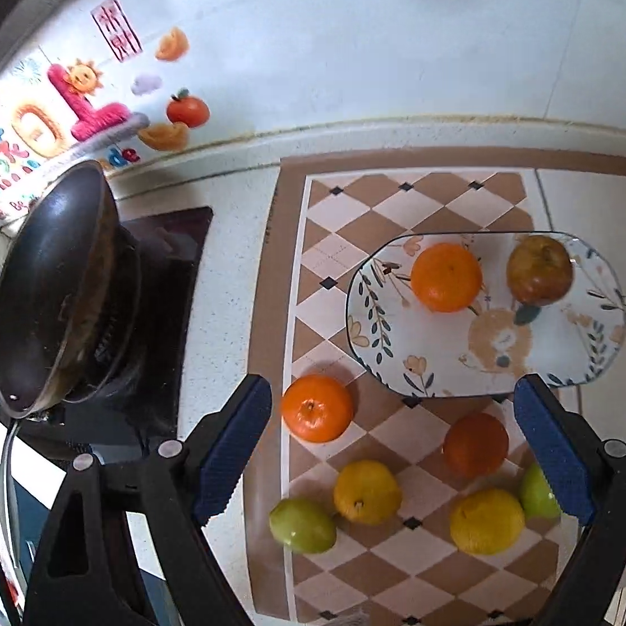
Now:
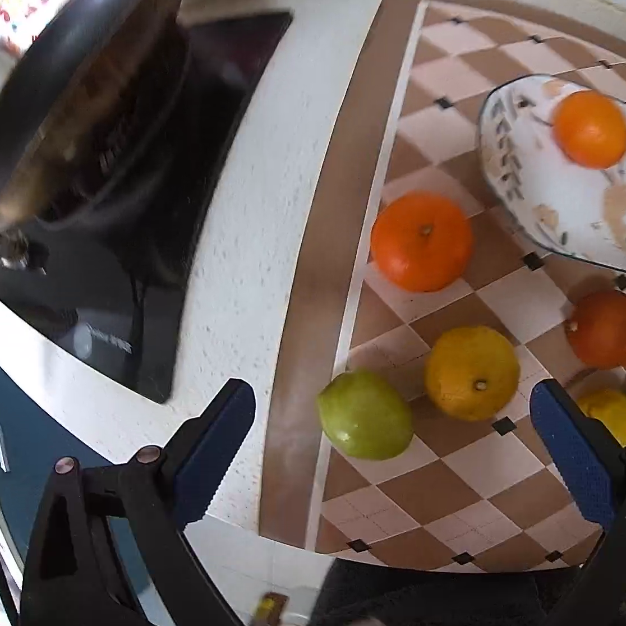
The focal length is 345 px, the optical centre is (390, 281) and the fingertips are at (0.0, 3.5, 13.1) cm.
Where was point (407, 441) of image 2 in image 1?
[332, 541]
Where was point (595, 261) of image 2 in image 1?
[456, 395]
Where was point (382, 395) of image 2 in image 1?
[306, 514]
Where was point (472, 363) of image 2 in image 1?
[354, 490]
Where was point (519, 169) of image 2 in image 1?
[388, 331]
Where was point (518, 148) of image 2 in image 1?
[386, 312]
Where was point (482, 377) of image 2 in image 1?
[359, 499]
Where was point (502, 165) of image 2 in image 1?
[372, 333]
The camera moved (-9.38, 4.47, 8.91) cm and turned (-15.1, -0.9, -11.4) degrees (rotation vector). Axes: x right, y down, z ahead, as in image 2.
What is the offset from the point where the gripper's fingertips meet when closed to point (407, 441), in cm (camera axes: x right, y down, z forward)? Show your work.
Match in image 1: (332, 541)
Lens distortion: too large to triangulate
Depth by eye ≈ 19.3 cm
Right of the camera ≈ 1.0 cm
Down from the camera ≈ 9.7 cm
From the fingertips = (right, down, depth) − fingertips = (1.0, 9.7, 19.3) − (0.0, 3.5, 13.1) = (1.0, 6.2, 6.2) cm
Between the fingers? no
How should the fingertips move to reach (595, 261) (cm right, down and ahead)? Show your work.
Match in image 1: (456, 395)
Lens distortion: too large to triangulate
Depth by eye ≈ 20.8 cm
Right of the camera ≈ 14.2 cm
Down from the camera ≈ -1.4 cm
From the fingertips = (right, down, depth) − fingertips = (14.2, -1.4, 20.8) − (0.0, 3.5, 13.1) = (14.2, -4.9, 7.7) cm
Between the fingers? no
